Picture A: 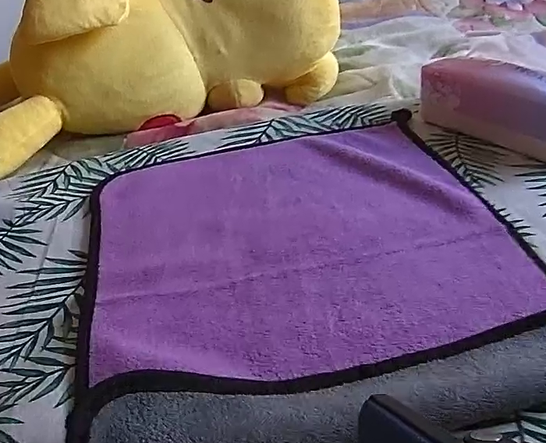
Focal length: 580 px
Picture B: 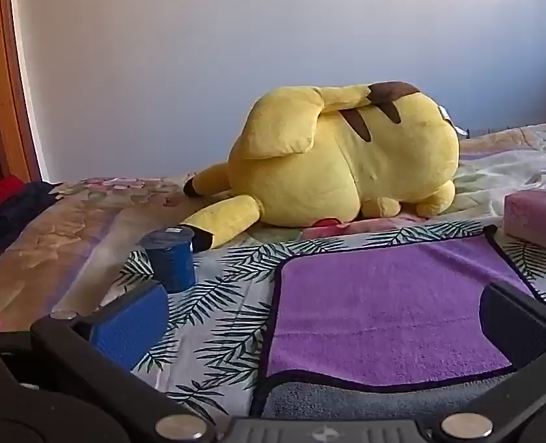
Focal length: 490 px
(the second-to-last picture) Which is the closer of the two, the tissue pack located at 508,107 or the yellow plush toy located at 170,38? the tissue pack
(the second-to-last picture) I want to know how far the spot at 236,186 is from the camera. around 18.1 inches
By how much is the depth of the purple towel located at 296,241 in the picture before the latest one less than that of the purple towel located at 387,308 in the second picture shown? 4.3 inches
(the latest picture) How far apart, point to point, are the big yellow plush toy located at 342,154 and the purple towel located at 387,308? around 13.2 inches
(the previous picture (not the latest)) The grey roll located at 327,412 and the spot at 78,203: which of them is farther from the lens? the spot at 78,203
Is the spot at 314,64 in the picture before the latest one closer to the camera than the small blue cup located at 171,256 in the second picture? no
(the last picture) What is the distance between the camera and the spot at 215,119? around 71.9 inches
